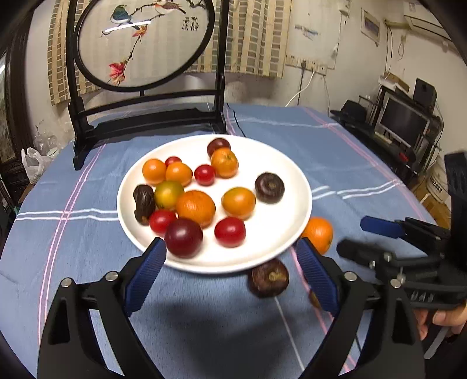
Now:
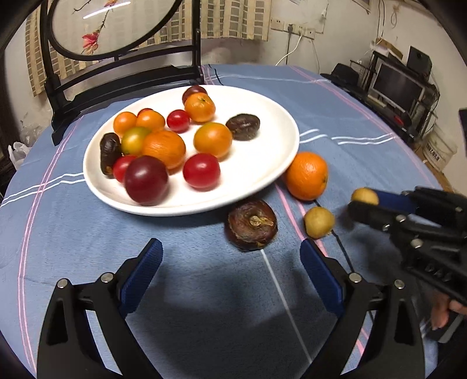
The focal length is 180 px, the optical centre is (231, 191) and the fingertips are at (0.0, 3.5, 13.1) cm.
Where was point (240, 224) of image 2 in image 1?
[261, 279]
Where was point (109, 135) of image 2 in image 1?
[145, 188]
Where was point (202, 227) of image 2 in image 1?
[229, 278]
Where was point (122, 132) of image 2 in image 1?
[152, 180]
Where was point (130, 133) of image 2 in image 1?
[163, 186]
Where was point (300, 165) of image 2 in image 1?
[311, 230]
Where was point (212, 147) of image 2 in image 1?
[239, 210]
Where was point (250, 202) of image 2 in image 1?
[270, 262]
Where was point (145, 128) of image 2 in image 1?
[176, 183]
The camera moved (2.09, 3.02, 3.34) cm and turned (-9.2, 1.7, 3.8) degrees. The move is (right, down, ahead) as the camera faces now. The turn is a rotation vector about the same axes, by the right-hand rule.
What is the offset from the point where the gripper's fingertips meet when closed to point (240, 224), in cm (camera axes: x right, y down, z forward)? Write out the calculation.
Same point in image 1: (261, 279)
Lens distortion: too large to triangulate
Estimated depth ≈ 12.8 cm
Right of the camera = (x - centre x) × depth / focal length = (240 - 231) × 12.8 / 180 = 0.6 cm
Down from the camera = (y - centre y) × depth / focal length = (224 - 191) × 12.8 / 180 = 2.3 cm
Offset = (right, down, depth) - fingertips = (0.6, 2.3, 12.8) - (0.0, 3.5, 13.1) = (0.6, -1.2, -0.3) cm
If I closed now, would that point be between the fingertips? maybe
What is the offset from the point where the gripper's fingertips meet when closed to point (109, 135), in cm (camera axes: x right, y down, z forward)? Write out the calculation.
Same point in image 1: (145, 188)
Lens distortion: too large to triangulate
Estimated depth ≈ 14.7 cm
Right of the camera ≈ -12.4 cm
Down from the camera ≈ -5.8 cm
Offset = (right, down, depth) - fingertips = (-12.4, -5.8, 14.7) - (0.0, 3.5, 13.1) = (-12.4, -9.3, 1.6) cm
If I closed now, would that point be between the fingertips? no
